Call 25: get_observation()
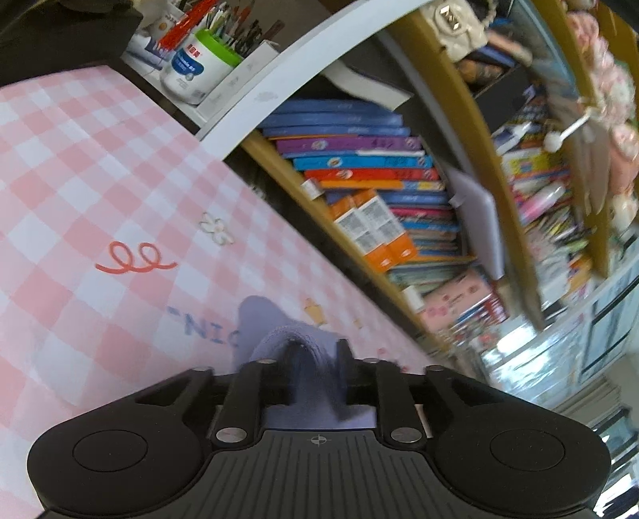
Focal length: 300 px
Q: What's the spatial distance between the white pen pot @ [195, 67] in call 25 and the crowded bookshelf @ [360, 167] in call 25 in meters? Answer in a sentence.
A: The crowded bookshelf @ [360, 167] in call 25 lies at a distance from the white pen pot @ [195, 67] in call 25 of about 0.300 meters.
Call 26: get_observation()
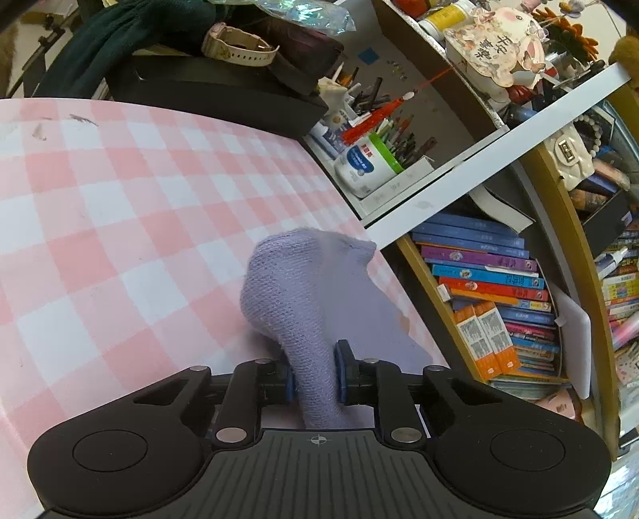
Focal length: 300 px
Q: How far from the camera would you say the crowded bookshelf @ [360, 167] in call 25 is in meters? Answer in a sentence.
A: Seen from the camera, the crowded bookshelf @ [360, 167] in call 25 lies at a depth of 0.463 meters.
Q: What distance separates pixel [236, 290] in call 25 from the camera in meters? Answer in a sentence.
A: Pixel [236, 290] in call 25 is at a depth of 0.234 meters.
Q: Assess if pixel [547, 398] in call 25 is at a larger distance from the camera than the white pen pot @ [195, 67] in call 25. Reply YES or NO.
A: YES
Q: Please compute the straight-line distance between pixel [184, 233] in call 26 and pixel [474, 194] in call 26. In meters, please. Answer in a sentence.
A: Measured in 3D, the distance from pixel [184, 233] in call 26 to pixel [474, 194] in call 26 is 0.432 meters.
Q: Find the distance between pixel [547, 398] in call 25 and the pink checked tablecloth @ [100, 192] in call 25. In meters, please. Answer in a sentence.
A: The direct distance between pixel [547, 398] in call 25 and the pink checked tablecloth @ [100, 192] in call 25 works out to 3.364 meters.
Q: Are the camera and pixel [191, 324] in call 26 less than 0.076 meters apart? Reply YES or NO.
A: NO
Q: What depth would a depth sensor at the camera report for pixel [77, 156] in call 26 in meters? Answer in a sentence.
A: From the look of it, pixel [77, 156] in call 26 is 0.105 meters from the camera.
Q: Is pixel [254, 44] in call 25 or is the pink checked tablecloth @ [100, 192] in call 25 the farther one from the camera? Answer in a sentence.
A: Between the pink checked tablecloth @ [100, 192] in call 25 and pixel [254, 44] in call 25, the one that lies farther from the camera is pixel [254, 44] in call 25.
